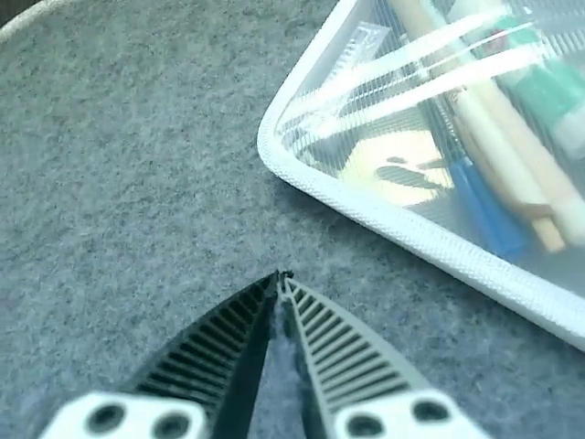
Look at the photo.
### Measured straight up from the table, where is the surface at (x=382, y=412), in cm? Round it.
8 cm

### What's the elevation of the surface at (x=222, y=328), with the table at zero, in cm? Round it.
6 cm

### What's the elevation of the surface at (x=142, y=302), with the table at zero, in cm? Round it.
0 cm

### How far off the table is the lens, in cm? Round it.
16 cm

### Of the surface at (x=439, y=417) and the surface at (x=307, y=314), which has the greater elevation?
the surface at (x=439, y=417)

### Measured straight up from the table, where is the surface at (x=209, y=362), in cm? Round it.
7 cm

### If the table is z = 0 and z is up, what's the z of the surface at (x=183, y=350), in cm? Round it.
7 cm

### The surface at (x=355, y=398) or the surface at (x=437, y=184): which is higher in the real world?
the surface at (x=355, y=398)

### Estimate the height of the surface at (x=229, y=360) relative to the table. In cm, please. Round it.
7 cm

